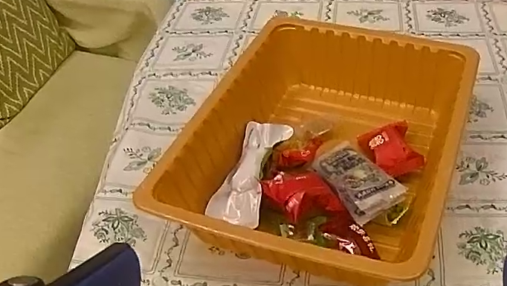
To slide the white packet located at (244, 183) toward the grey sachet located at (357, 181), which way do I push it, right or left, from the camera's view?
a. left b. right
b. right
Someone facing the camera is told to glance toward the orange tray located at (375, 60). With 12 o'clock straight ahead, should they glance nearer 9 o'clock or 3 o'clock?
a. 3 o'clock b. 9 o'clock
b. 9 o'clock
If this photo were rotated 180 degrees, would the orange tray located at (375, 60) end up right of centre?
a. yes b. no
b. no
